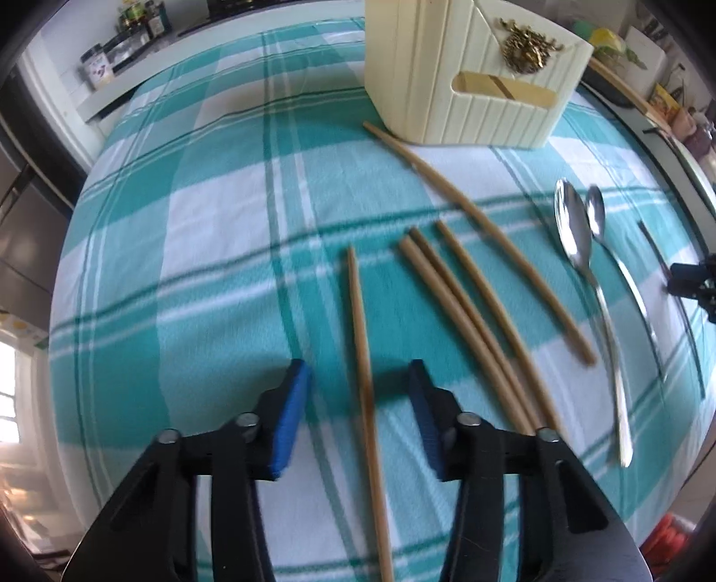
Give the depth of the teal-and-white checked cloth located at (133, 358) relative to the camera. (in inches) It's 4.9 in away.
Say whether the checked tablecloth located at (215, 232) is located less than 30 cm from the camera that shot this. Yes.
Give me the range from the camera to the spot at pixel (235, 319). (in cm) Maybe 13.4 cm.
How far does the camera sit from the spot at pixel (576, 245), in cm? I'd estimate 14.2 cm.
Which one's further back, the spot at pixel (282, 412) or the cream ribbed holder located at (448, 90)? The cream ribbed holder located at (448, 90) is the more distant one.
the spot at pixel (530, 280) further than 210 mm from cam No.
